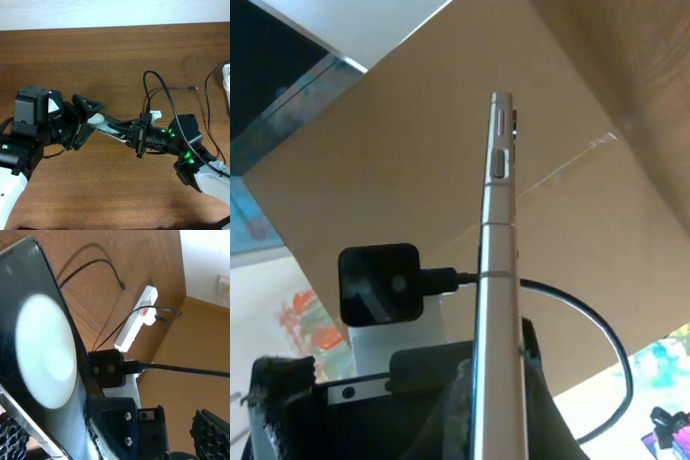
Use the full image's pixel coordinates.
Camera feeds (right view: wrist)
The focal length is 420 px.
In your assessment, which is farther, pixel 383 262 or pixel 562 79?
pixel 562 79

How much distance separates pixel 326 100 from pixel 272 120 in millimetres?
139

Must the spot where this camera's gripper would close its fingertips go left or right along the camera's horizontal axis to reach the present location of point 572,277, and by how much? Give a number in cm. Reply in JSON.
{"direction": "right", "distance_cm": 21.9}

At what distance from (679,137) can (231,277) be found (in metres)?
2.041

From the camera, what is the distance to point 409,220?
2.960ft

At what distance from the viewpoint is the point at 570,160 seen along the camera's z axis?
31.75 inches

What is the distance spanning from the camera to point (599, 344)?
32.09 inches

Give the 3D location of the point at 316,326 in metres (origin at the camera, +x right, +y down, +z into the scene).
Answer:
(-0.738, 0.502, 2.245)

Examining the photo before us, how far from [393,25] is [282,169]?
40.5 centimetres

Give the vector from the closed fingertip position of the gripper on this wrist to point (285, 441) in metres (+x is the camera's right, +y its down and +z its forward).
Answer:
(-0.066, 0.034, 0.045)

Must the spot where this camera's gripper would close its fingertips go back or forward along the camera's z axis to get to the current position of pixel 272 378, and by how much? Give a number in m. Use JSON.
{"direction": "forward", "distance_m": 0.046}

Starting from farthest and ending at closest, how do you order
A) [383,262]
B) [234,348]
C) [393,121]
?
[234,348] → [393,121] → [383,262]

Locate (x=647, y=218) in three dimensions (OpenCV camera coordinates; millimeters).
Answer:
(372, -24, 787)

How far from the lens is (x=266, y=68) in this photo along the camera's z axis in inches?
35.29

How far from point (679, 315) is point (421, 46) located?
762 millimetres

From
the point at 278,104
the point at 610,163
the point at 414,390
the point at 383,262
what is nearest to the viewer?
the point at 414,390

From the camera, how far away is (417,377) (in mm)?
204

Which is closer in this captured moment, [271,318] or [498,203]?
[498,203]

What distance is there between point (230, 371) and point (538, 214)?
1.861 meters

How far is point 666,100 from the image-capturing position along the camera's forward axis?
47.9cm

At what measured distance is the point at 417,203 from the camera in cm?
89.4

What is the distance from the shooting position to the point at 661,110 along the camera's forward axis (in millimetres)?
517

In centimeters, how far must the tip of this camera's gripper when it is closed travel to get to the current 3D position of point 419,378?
11.9

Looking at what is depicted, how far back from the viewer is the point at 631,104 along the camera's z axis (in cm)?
61.2

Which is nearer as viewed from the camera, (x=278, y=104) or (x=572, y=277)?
(x=572, y=277)

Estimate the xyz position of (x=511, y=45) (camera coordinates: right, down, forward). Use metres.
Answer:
(0.105, -0.370, 0.822)

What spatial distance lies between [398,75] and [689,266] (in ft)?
2.347
